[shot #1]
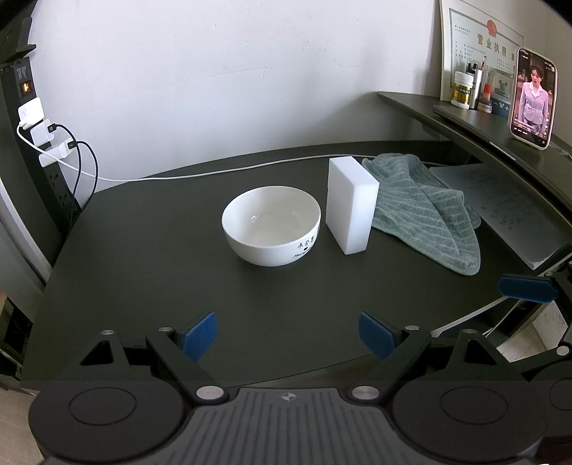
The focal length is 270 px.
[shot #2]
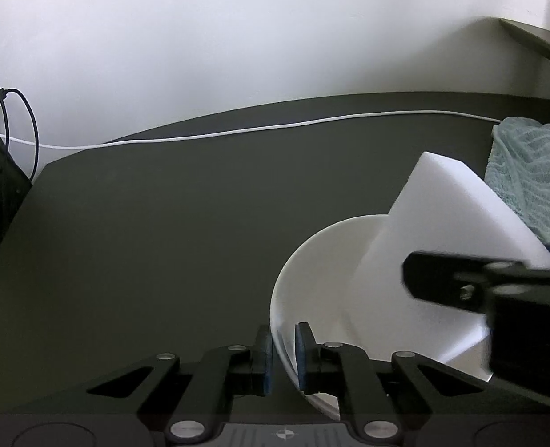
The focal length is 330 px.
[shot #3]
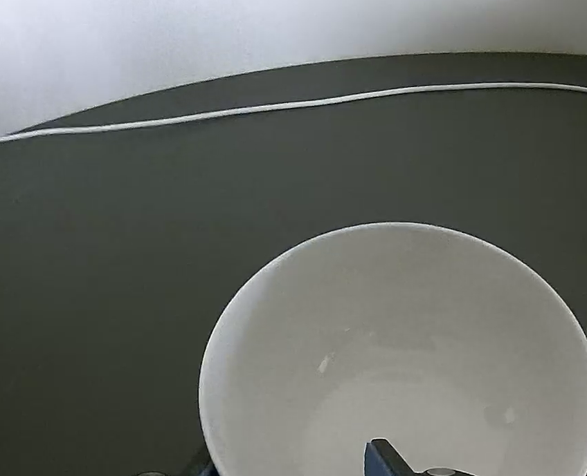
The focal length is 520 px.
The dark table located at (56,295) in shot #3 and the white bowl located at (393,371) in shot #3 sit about 21.7 centimetres from each other.
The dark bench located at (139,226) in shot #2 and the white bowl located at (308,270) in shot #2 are 22.1 centimetres apart.
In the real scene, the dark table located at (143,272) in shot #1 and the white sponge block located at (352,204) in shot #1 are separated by 30.8 centimetres, point to point.
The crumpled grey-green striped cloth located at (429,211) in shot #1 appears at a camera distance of 38.9 centimetres.
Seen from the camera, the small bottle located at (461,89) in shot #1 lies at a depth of 44.6 centimetres.
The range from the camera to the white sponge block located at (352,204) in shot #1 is 29.0 centimetres.
